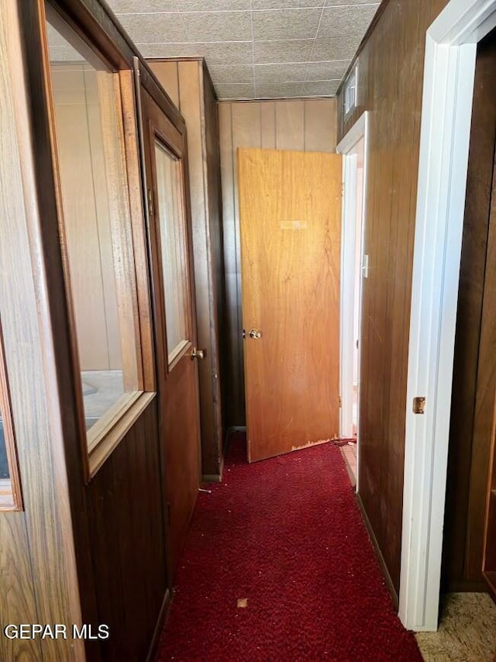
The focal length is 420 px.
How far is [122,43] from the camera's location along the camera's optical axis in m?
1.34

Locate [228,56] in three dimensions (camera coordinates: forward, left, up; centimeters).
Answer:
(224, 11, 146)

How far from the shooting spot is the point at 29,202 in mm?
793

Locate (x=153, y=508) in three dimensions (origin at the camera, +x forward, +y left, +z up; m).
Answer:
(1.57, 0.36, -0.66)

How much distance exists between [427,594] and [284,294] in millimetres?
1800

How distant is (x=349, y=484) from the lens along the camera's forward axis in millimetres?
2561

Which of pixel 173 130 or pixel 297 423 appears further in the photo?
pixel 297 423

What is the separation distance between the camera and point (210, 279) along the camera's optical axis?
8.21ft

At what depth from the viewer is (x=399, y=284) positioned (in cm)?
158

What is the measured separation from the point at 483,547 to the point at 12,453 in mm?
1723

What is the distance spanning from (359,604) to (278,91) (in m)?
2.91

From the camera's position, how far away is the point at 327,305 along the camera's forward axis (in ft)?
9.48

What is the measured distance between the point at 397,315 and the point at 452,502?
2.59ft

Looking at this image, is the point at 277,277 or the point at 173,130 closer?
the point at 173,130

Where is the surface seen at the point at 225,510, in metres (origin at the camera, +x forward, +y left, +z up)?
(2.34, 0.13, -1.00)

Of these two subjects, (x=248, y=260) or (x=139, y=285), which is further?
(x=248, y=260)

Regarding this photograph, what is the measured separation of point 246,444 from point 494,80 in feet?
7.93

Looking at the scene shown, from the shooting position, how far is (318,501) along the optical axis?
7.84ft

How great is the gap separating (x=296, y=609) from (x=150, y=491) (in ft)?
2.55

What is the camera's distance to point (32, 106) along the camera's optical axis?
787mm

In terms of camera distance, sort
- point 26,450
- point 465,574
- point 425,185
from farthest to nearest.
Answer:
1. point 465,574
2. point 425,185
3. point 26,450

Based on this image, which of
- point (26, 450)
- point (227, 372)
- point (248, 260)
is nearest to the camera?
point (26, 450)

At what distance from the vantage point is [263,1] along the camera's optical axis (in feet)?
5.57
